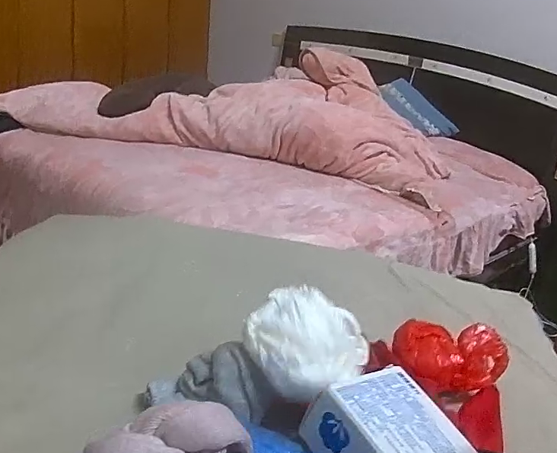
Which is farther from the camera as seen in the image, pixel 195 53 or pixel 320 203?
pixel 195 53

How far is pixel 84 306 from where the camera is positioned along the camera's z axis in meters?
0.328

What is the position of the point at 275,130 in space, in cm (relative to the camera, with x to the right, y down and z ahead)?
(0.2, -23.7, 114.3)

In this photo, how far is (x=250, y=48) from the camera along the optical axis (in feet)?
10.880

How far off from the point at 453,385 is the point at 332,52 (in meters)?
1.604

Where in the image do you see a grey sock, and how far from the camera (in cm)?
(218, 375), 21.8 cm

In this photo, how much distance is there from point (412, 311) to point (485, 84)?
216.3 cm

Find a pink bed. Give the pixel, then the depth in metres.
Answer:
[225,166], 1.046 metres

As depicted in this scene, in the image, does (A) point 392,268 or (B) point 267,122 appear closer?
(A) point 392,268

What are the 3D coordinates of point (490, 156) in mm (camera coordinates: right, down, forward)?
(1008, -378, 2035)

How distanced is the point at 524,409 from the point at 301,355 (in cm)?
22.2

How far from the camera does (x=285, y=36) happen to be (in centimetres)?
303.4

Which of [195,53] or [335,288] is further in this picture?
[195,53]

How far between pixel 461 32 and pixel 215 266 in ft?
7.861

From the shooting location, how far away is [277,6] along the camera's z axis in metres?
3.071

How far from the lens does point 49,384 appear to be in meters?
0.239

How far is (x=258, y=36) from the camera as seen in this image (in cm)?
324.3

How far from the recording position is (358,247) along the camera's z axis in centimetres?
80.5

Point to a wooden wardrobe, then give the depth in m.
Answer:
(12, 6), 2.409 m

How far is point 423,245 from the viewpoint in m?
0.995
